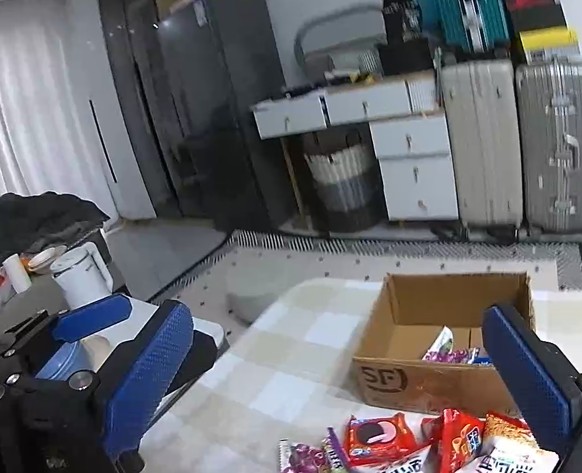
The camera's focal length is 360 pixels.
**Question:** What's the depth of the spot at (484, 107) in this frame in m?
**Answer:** 1.27

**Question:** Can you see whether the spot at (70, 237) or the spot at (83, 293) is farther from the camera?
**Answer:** spot at (70, 237)

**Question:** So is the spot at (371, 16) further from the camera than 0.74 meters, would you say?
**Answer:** yes

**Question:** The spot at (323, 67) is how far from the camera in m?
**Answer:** 2.07

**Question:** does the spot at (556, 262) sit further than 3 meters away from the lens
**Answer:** no

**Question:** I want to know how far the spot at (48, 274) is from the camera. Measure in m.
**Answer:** 1.14

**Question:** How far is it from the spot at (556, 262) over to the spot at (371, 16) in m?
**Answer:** 1.64

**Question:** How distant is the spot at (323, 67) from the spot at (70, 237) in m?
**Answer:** 1.78

